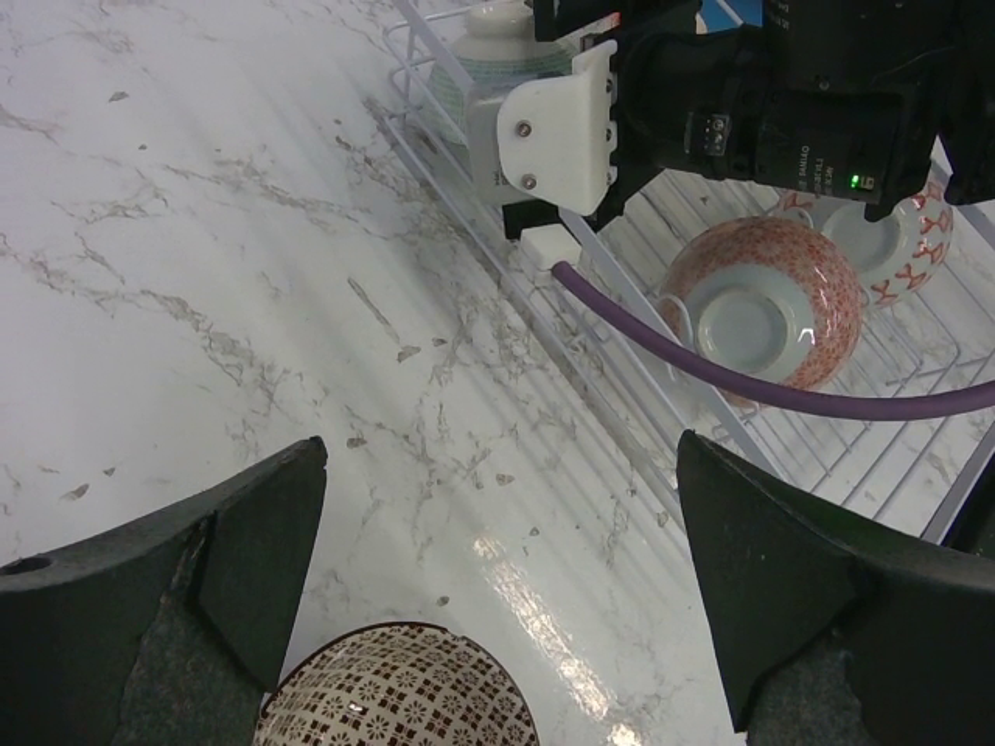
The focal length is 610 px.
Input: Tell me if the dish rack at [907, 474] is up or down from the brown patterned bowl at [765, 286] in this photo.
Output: Down.
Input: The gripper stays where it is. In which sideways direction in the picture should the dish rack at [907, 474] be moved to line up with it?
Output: Left.
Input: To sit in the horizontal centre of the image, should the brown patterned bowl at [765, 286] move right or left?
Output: Left.
